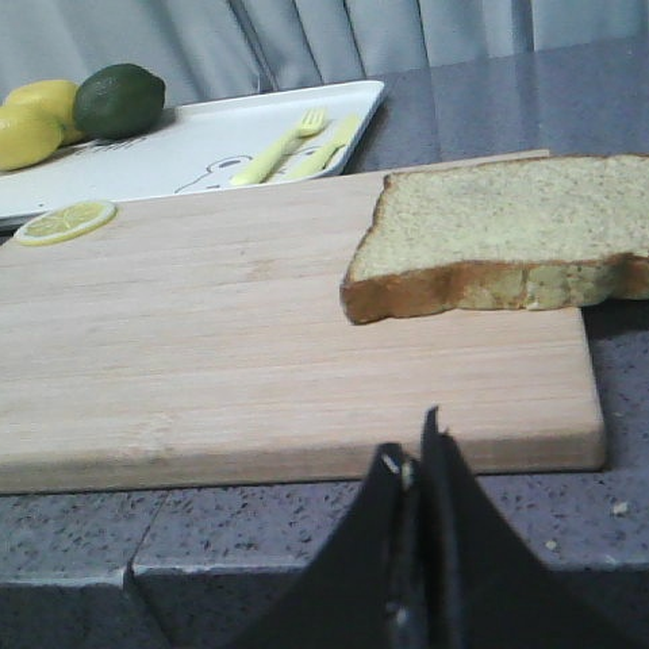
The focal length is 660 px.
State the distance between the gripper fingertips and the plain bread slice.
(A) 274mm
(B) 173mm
B

